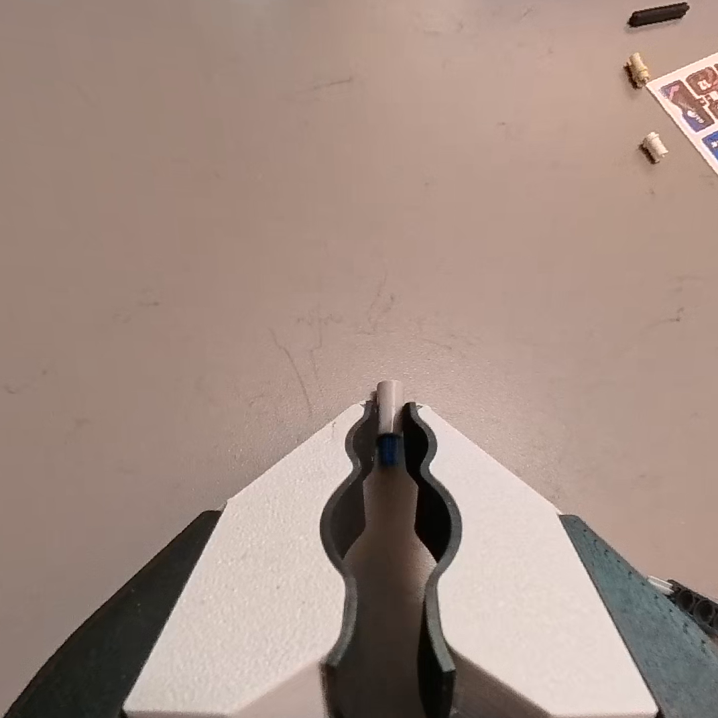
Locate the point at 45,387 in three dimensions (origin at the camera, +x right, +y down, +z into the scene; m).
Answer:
(-0.080, 0.009, 0.144)

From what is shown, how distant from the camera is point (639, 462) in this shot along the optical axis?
162 mm

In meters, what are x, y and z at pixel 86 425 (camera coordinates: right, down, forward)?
(-0.069, 0.018, 0.142)

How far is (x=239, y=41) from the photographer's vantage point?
0.681 ft

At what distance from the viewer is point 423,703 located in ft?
0.379

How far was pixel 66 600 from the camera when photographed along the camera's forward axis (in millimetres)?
122

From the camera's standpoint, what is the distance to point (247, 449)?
0.145 m

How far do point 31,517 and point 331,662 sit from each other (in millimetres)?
100

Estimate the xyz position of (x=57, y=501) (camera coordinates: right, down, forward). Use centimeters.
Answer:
(-7.3, 3.6, 13.2)

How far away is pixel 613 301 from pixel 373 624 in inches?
5.31

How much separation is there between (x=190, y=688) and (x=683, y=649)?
6.3cm

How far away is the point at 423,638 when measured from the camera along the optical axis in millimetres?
122

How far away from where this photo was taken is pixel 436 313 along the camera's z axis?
0.571 feet

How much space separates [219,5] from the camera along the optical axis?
21.3 centimetres

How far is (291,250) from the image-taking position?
17.5cm

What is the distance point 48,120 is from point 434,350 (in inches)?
5.20
